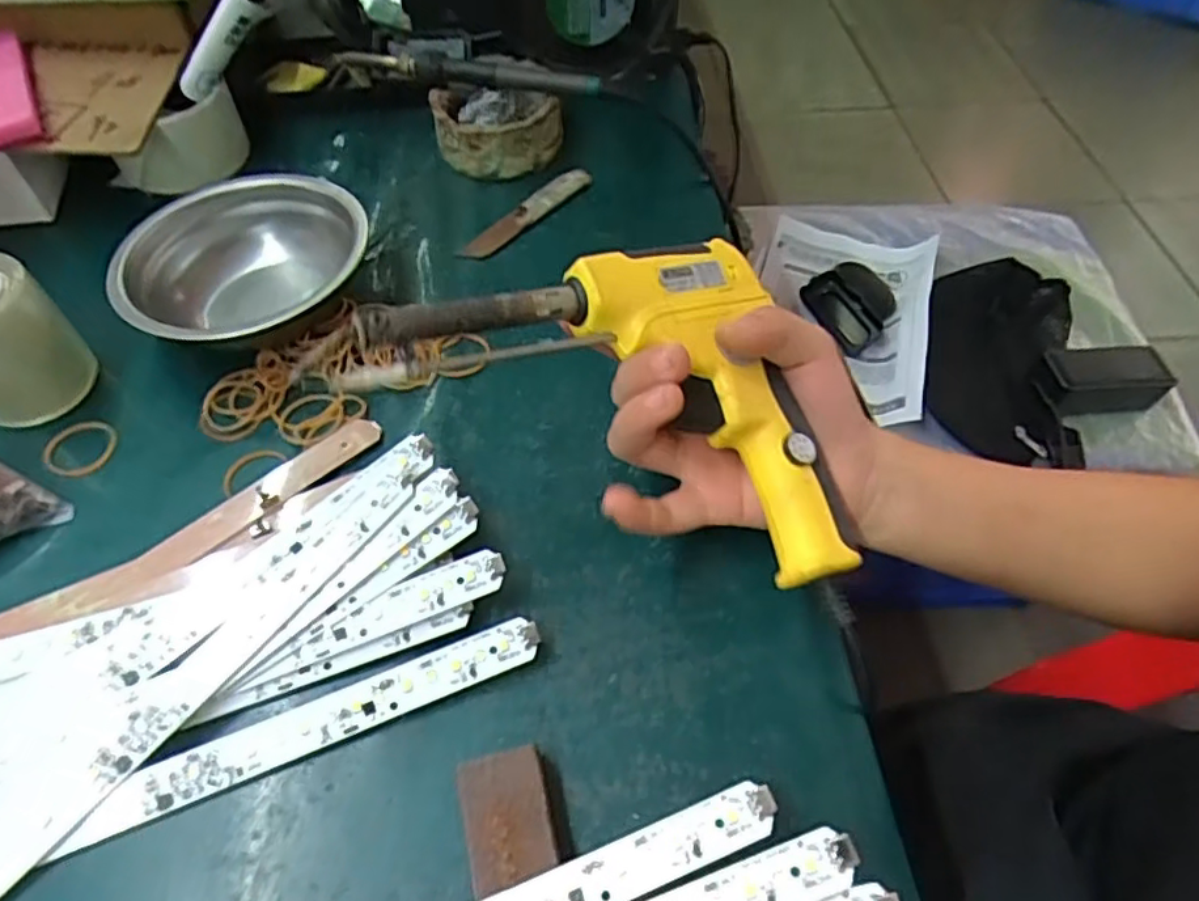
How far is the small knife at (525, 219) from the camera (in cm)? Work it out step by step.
Edge pixels: (466, 257), (586, 171)
Physical span across the view ≈ 9.2 cm
Apparent span = √((586 - 466)² + (257 - 171)²) = 148 px
Focal length ≈ 760 px
Distance = focal length × physical span / apparent span = 760 × 9.2 / 148 = 47.2 cm
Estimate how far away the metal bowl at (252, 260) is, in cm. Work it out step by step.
Edge pixels: (108, 303), (367, 217)
Physical span across the view ≈ 15.0 cm
Apparent span = √((367 - 108)² + (303 - 217)²) = 273 px
Distance = focal length × physical span / apparent span = 760 × 15.0 / 273 = 41.8 cm
